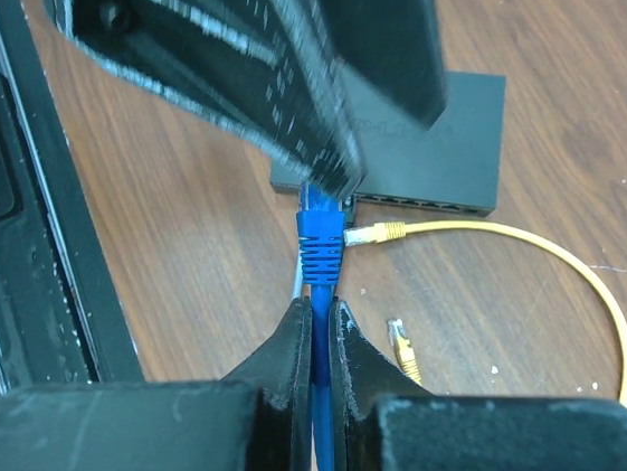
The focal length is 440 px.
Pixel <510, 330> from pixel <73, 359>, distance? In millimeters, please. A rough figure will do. Close to 320 millimeters.
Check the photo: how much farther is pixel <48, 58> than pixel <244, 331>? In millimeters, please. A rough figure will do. 66 millimeters.
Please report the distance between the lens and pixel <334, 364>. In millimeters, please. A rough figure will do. Somewhere near 92 millimeters.
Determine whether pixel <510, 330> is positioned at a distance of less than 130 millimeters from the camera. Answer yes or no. No
